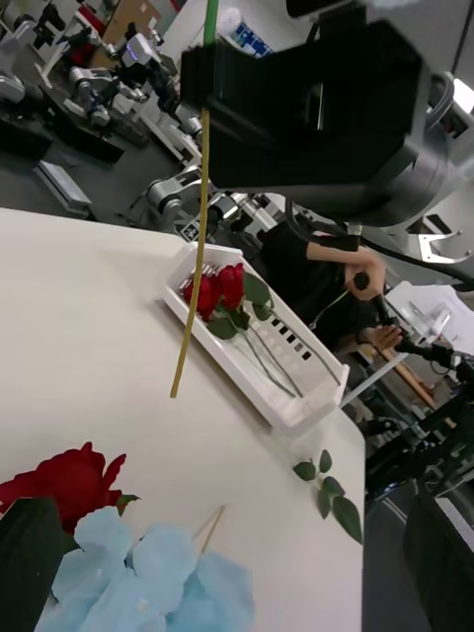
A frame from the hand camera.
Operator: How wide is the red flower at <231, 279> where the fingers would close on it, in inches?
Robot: 1.7
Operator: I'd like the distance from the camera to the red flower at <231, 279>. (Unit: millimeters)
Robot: 744
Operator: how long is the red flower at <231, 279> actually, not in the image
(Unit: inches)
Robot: 3.3
